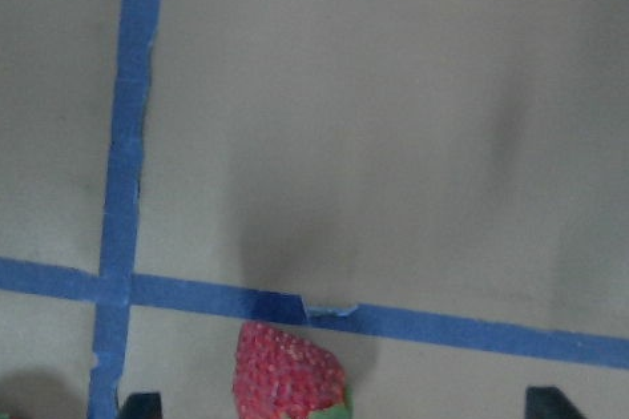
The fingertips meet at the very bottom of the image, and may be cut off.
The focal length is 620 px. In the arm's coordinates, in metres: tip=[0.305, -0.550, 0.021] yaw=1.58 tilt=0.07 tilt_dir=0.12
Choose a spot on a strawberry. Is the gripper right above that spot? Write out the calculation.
Strawberry: pixel (289, 389)
Going straight down, the gripper lands at: (340, 406)
Offset right in the image: about -0.014 m
Offset up in the image: about 0.007 m
Image right, in the arm's axes = (cos(yaw), sin(yaw)) = (cos(1.58), sin(1.58)) = (-0.009, 1.000)
Image up, in the arm's axes = (-sin(yaw), cos(yaw)) = (-1.000, -0.009)
Move = offset right * image right + offset up * image up = -0.014 * (-0.009, 1.000) + 0.007 * (-1.000, -0.009) = (-0.007, -0.014) m
Target = tip + move = (0.305, -0.550) + (-0.007, -0.014) = (0.298, -0.564) m
Length of the move = sqrt((-0.007)^2 + (-0.014)^2) = 0.016 m
Lined up (within 0.02 m)? 0.016 < 0.02, so yes
